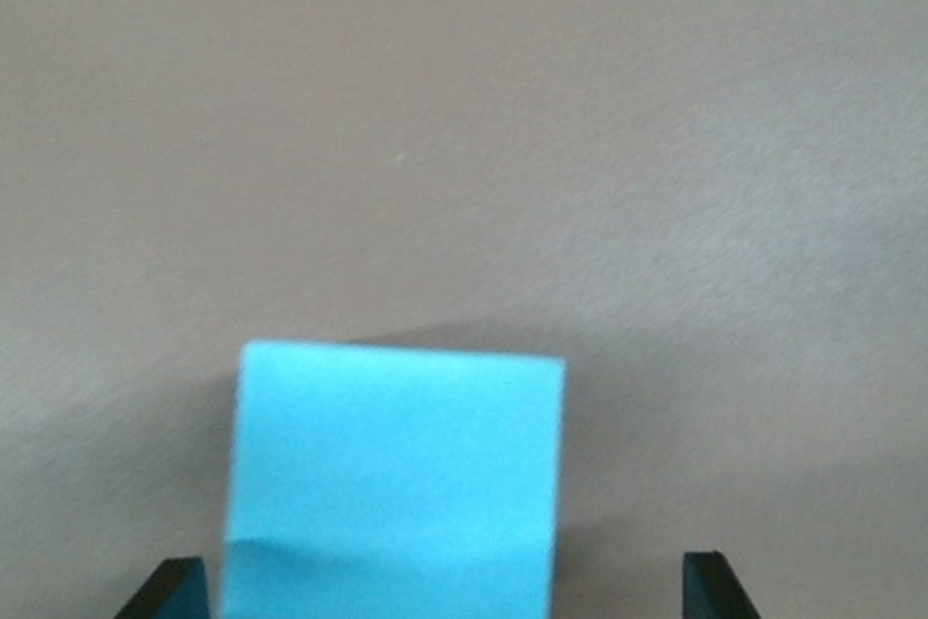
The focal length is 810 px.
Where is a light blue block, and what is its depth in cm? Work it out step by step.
Location: (393, 509)
Edges: (232, 496), (553, 518)
Size in pixels = sqrt((553 - 232)**2 + (518 - 496)**2) = 322 px
True size ~ 6.1 cm
Depth = focal length * true size / size in pixels = 810 * 6.1 / 322 = 15.3 cm
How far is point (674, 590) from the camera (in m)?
0.206
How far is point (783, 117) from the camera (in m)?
0.217
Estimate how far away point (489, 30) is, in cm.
22.2
